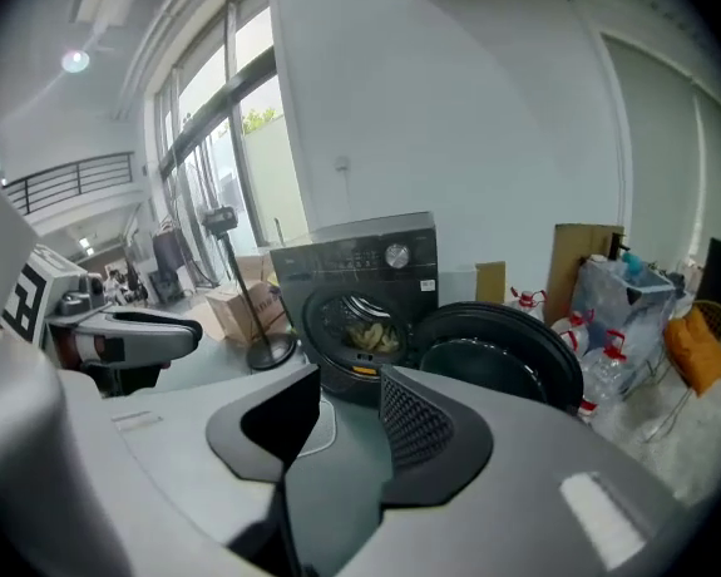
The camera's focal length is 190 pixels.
(1) Estimate how far from the lens the open door at (502,350) is.
Solution: 13.6 in
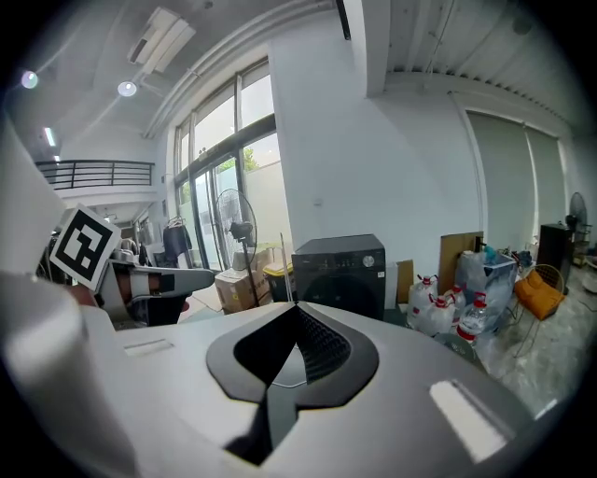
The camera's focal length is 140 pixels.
(2) Estimate how far from the lens the spot at (234,150) is.
Solution: 83.7 in
